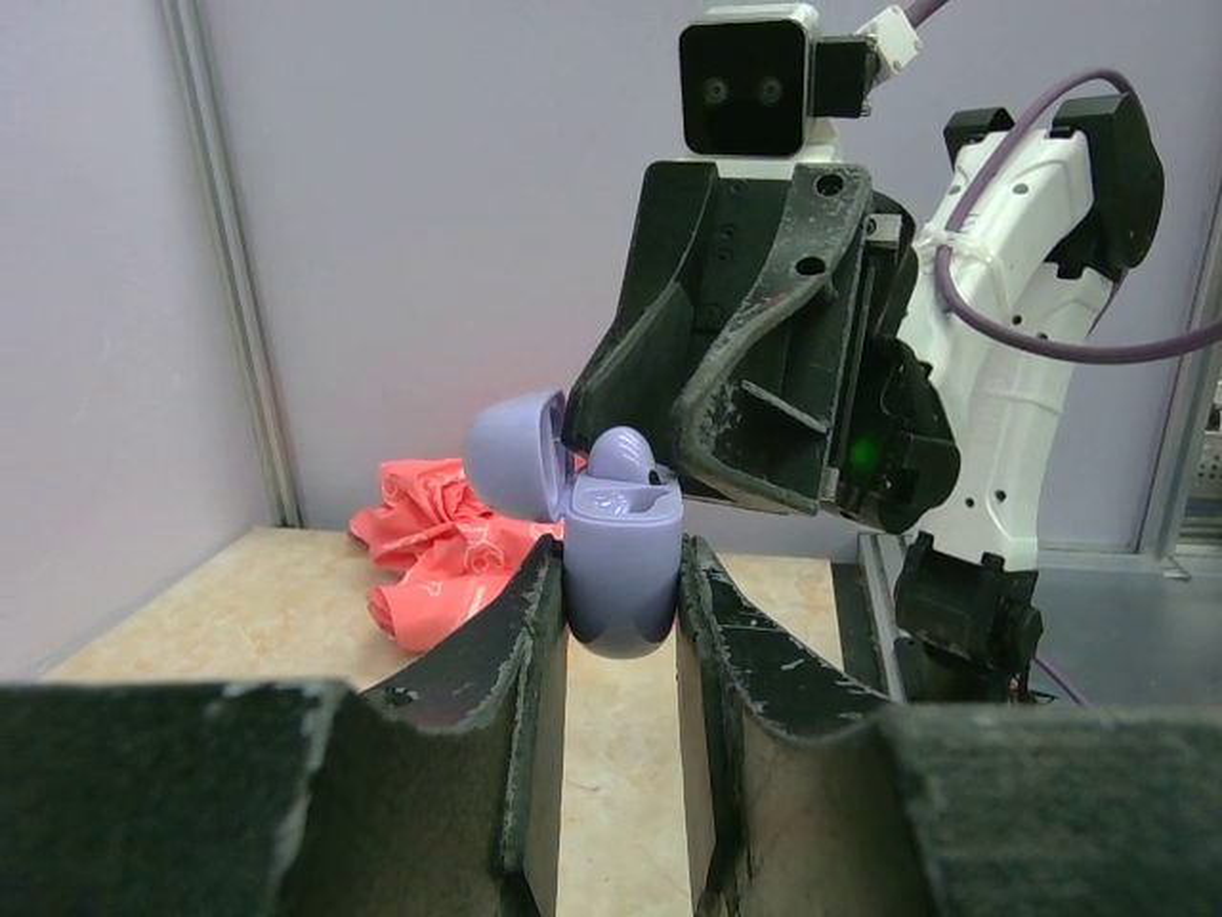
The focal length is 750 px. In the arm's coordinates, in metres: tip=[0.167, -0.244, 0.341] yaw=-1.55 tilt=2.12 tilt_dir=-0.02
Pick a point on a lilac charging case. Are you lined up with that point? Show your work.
Lilac charging case: pixel (619, 556)
Spot straight below the gripper: (625, 555)
Offset right in the picture ≈ 0.001 m
Offset up in the picture ≈ -0.028 m
Picture right, in the arm's axes = (cos(yaw), sin(yaw)) = (cos(-1.55), sin(-1.55)) = (0.021, -1.000)
Picture up, in the arm's axes = (-sin(yaw), cos(yaw)) = (1.000, 0.021)
Move = offset right × picture right + offset up × picture up = 0.001 × (0.021, -1.000) + (-0.028) × (1.000, 0.021) = (-0.028, -0.002) m
Target = tip + move = (0.167, -0.244) + (-0.028, -0.002) = (0.139, -0.246) m
Length of the move = √((-0.028)² + (-0.002)²) = 0.028 m
Lined up (within 0.02 m)? 0.028 ≥ 0.02, so no
